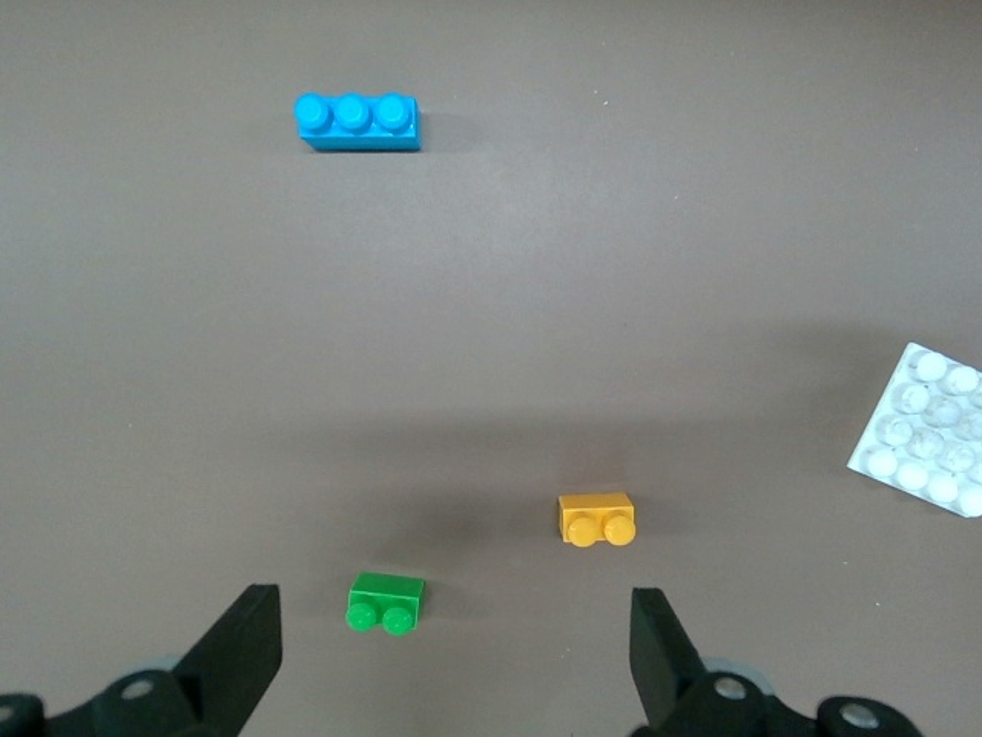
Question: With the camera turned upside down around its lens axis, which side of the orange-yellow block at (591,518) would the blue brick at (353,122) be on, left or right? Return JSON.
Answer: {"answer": "right"}

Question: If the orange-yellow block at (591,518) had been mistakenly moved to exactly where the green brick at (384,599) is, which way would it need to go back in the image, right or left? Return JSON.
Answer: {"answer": "right"}

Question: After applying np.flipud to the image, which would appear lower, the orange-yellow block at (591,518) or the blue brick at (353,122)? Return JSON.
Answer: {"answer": "the blue brick"}

